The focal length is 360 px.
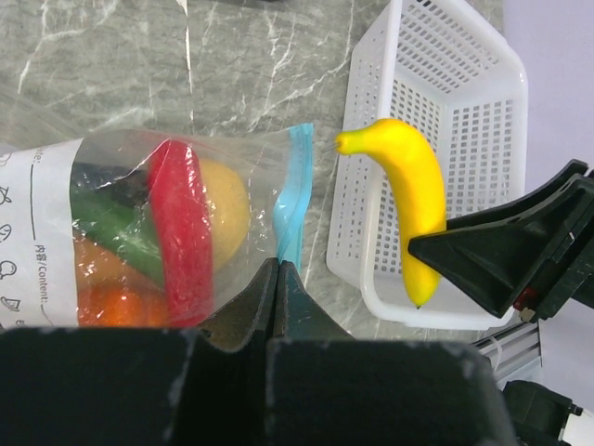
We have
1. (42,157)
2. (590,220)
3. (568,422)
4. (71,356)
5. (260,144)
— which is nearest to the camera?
(71,356)

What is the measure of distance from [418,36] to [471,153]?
0.178 metres

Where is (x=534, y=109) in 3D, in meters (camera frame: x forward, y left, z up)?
(0.665, -0.442, 0.215)

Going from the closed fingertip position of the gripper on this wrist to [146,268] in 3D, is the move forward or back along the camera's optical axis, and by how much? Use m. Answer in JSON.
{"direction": "forward", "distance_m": 0.053}

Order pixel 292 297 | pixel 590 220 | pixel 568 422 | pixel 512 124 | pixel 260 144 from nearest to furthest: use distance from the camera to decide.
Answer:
pixel 292 297
pixel 590 220
pixel 260 144
pixel 568 422
pixel 512 124

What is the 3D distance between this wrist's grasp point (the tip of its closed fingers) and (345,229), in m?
0.224

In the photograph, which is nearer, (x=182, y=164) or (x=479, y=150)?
(x=182, y=164)

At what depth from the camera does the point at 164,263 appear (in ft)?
0.665

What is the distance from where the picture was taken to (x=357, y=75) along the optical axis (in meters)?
0.413

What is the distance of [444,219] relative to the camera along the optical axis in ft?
0.920

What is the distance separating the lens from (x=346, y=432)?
28 millimetres

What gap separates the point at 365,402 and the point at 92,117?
323 mm

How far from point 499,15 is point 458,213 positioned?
1.386 ft

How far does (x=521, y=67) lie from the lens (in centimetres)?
46.7

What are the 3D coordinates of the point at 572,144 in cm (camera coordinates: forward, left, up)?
(62.3, -48.0, 14.0)

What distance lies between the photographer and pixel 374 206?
1.023 ft

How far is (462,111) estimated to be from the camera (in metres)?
0.523

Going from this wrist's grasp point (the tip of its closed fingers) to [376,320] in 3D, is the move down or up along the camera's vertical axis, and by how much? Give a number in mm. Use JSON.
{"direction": "down", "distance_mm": 101}

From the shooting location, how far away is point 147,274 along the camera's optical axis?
0.202m

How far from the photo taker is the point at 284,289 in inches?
4.28

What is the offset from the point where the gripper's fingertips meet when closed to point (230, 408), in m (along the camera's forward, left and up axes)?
(-0.094, 0.004, -0.010)

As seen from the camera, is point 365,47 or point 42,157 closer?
point 42,157

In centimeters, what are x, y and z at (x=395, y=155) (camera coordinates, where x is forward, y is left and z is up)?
(24.5, -6.8, 4.7)

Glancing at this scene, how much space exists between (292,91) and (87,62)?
19.6 centimetres

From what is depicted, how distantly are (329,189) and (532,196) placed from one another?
0.684 feet

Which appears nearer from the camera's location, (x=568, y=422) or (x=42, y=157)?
(x=42, y=157)

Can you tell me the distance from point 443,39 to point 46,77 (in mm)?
415
